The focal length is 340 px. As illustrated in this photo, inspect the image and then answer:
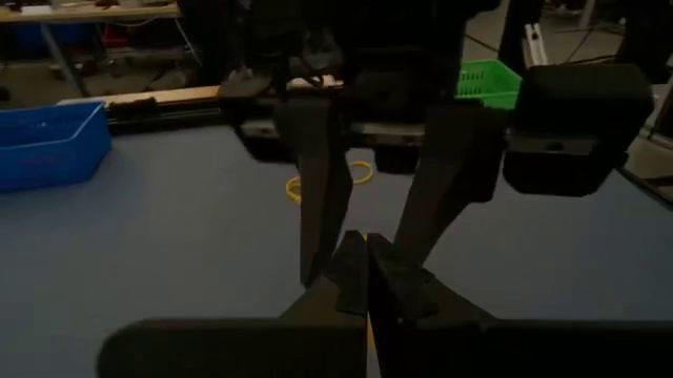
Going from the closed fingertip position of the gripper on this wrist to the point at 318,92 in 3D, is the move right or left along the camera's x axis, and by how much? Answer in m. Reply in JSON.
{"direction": "left", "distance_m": 0.020}

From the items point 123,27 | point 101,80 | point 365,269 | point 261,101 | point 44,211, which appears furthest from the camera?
point 101,80

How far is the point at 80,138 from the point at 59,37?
3.077 meters

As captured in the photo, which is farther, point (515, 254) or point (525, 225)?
point (525, 225)

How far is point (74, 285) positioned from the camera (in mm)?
267

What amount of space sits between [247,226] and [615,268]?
30.3 centimetres

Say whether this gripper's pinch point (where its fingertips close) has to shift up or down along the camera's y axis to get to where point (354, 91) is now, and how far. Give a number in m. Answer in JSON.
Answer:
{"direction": "up", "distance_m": 0.067}

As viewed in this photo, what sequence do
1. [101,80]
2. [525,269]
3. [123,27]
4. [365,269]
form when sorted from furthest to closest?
[101,80], [123,27], [525,269], [365,269]

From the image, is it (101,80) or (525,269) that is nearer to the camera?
(525,269)

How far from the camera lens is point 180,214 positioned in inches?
13.09

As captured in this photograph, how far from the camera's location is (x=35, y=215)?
0.341 m

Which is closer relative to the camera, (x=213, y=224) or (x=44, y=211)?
(x=213, y=224)

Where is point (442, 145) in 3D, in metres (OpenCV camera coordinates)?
(0.041, -0.019, 0.135)

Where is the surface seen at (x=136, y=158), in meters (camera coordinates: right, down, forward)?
(-0.257, -0.044, 0.429)

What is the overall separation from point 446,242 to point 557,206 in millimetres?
123

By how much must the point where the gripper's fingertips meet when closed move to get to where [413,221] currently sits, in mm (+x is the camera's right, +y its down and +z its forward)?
(18, -8, 20)

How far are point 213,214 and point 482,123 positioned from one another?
27.1 centimetres

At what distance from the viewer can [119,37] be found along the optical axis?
10.115ft

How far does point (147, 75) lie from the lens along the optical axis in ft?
10.447

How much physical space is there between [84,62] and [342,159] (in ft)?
13.731

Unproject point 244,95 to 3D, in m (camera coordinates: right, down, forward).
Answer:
(-0.046, -0.048, 0.166)

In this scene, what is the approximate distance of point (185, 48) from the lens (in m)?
2.828

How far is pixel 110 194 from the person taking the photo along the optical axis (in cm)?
36.6

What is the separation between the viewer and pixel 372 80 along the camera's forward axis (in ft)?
0.519

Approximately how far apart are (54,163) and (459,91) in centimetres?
52.4

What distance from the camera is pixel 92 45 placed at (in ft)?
10.830

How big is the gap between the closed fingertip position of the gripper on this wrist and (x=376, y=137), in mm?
74
